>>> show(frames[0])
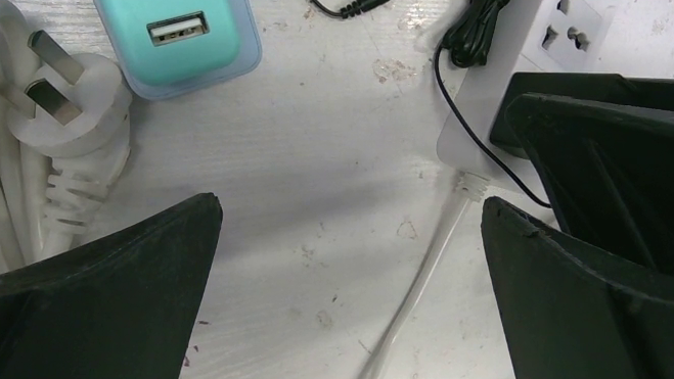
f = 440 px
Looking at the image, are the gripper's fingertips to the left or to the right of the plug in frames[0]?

Right

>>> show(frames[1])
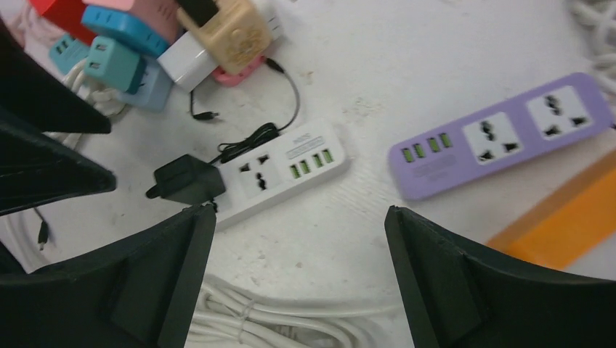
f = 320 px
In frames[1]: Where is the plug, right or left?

Left

